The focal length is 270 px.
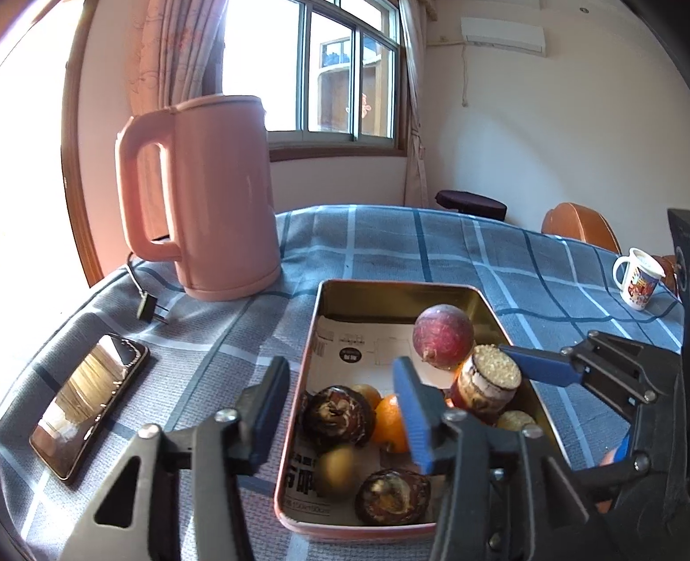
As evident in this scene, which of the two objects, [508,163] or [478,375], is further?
[508,163]

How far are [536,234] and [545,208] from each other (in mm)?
2159

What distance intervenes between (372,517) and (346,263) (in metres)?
0.30

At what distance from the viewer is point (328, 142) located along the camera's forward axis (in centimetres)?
147.1

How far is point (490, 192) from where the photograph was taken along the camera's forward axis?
2.17 meters

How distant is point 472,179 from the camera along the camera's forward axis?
221.6 centimetres

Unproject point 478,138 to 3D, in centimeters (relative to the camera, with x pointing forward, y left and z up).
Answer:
(201.6, -122.0, 131.7)

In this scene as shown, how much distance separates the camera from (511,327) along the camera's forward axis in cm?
25.7

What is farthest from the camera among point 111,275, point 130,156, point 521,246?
point 521,246

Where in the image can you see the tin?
(304, 390)

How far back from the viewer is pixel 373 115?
73.81 inches

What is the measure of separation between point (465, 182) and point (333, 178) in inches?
56.81

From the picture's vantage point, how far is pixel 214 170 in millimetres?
241

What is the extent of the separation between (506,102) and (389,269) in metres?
2.50

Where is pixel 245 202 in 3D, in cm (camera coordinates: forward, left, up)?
(27.8, 11.0, 8.8)

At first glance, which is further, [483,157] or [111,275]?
[483,157]

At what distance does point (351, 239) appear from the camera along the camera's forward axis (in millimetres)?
390

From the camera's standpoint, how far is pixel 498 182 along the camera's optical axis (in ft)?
6.82
